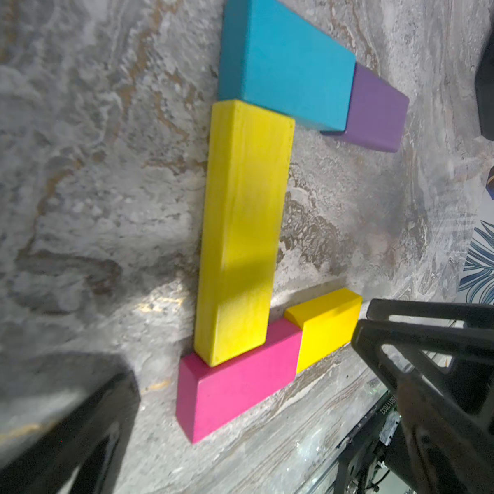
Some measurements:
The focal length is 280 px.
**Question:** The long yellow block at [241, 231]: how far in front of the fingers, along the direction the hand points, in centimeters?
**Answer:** Around 2.5 cm

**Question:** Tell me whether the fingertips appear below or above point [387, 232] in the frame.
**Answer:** Below

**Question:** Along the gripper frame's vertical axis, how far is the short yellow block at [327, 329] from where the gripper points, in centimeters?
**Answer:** Down 2.9 cm

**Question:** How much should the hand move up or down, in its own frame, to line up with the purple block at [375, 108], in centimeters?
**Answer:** Up 7.8 cm

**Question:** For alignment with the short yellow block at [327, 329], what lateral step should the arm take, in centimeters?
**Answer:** Right 3.5 cm

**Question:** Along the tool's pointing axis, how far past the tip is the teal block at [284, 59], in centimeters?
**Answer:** Around 4.4 cm

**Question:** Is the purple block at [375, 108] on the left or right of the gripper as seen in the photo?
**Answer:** Right

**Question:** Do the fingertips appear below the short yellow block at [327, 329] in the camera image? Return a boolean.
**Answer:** True

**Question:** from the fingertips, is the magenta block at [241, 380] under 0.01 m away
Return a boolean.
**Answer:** False

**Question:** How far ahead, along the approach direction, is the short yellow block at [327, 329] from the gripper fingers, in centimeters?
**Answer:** Around 5.6 cm

